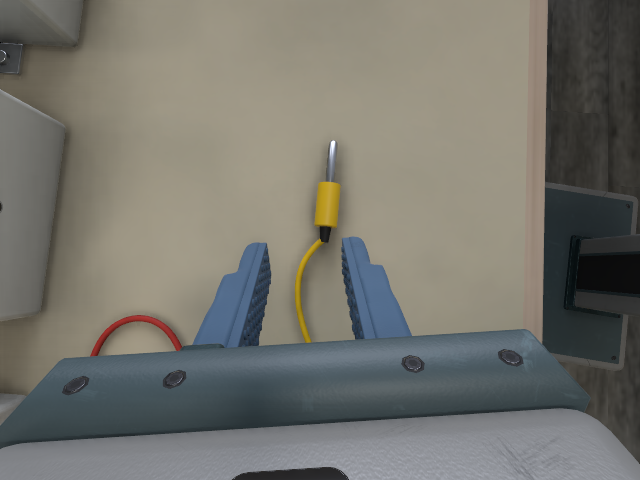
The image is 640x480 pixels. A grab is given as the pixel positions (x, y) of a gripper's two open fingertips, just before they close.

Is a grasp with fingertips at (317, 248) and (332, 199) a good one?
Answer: No

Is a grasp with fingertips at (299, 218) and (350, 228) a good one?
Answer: Yes

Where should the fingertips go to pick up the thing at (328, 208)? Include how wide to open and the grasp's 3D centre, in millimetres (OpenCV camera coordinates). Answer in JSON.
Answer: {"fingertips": [[291, 213], [356, 232]], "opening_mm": 45, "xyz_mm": [3, -11, 214]}

